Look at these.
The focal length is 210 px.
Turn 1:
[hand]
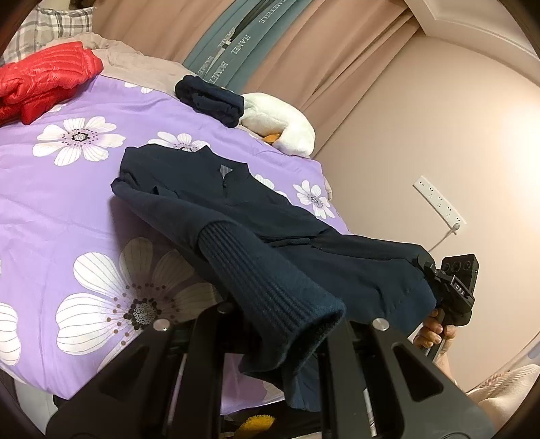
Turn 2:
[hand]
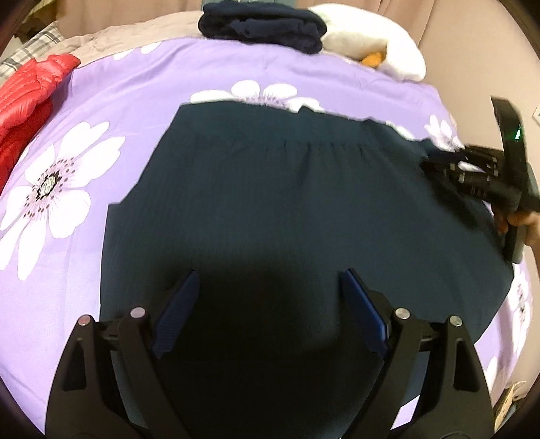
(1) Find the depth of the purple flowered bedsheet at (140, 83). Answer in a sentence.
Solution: It's roughly 29 cm from the lens.
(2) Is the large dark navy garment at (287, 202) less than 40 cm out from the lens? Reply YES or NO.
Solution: YES
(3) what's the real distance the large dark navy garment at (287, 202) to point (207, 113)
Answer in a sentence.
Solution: My estimate is 14 cm.
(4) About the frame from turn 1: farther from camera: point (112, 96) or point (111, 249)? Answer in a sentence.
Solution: Point (112, 96) is further.
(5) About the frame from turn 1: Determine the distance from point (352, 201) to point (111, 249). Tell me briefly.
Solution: Around 146 cm.
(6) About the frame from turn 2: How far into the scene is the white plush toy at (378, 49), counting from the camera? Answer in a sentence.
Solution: The depth is 42 cm.
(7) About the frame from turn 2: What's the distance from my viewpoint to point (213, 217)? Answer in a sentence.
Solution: It's about 15 cm away.
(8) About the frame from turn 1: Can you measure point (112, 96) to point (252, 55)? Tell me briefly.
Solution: Roughly 105 cm in a straight line.
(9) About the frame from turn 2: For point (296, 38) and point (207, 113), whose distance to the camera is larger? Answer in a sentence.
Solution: It's point (296, 38).
